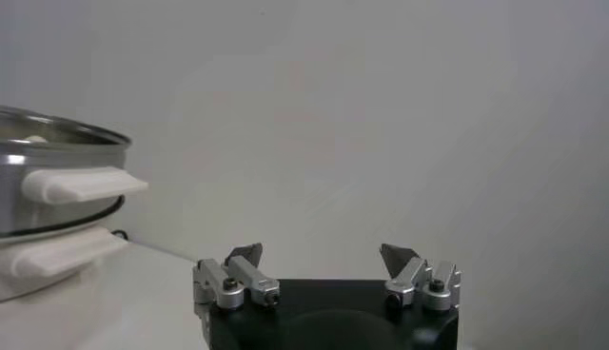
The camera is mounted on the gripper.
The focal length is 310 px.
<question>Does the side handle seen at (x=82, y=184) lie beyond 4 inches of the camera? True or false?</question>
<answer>true</answer>
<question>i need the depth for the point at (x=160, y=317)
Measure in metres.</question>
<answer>0.411</answer>
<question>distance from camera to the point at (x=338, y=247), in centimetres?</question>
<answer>53.5</answer>
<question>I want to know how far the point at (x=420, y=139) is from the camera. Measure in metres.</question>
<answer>0.494</answer>
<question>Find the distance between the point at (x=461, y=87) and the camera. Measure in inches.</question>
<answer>18.8</answer>
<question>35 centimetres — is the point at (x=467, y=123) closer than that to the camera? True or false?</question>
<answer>false</answer>
